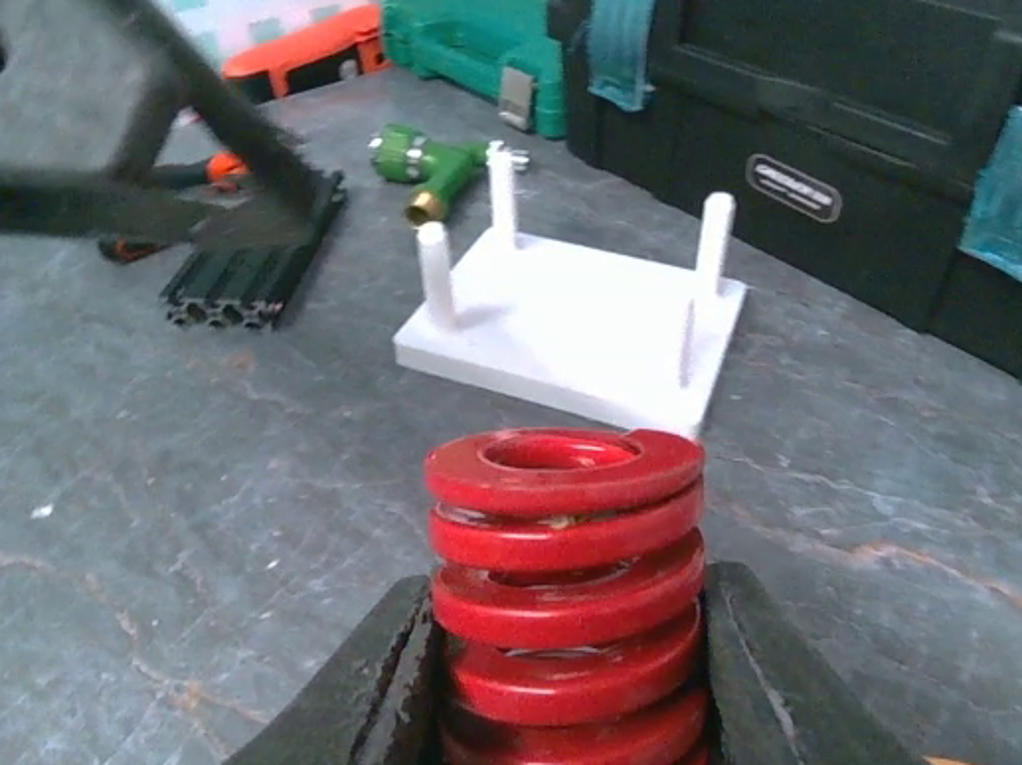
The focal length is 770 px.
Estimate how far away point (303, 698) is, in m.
0.065
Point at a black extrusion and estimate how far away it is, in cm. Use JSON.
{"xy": [244, 287], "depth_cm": 40.9}
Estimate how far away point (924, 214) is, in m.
0.371
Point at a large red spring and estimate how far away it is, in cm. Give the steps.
Location: (564, 530)
Endpoints: (445, 630), (702, 624)
Size in the image = sqrt((702 - 445)^2 + (630 - 624)^2) = 257 px
Physical size: about 2.8 cm
Depth = focal length * physical size / size in the image = 770 * 2.8 / 257 = 8.4 cm
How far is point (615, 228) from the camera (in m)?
0.494
